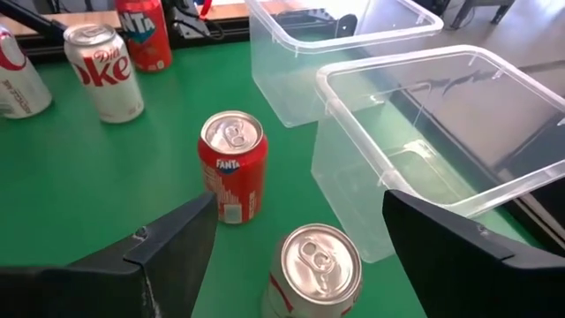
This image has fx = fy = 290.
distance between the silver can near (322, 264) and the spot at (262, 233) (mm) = 146
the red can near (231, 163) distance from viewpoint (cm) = 24.6
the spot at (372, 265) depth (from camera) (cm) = 31.9
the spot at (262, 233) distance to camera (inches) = 12.9
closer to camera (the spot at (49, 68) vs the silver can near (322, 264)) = silver can near (322, 264)
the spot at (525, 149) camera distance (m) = 0.342
